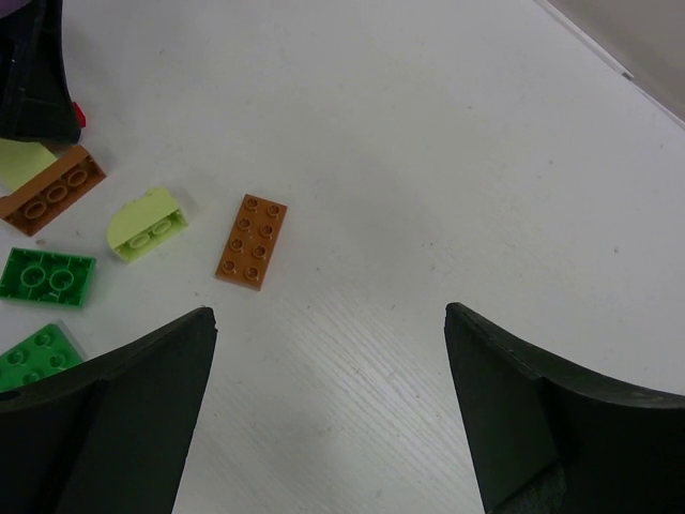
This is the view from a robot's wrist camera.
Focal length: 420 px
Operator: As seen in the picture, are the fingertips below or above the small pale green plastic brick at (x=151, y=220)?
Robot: below
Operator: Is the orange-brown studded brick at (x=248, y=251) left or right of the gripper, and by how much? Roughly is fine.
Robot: left: 6 cm
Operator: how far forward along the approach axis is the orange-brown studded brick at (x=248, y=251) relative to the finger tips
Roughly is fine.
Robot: ~11 cm
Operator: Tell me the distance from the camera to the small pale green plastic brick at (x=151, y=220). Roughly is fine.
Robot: ~26 cm
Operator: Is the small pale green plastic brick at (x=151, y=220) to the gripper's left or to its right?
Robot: left
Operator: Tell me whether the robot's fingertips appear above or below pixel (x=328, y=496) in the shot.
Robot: above
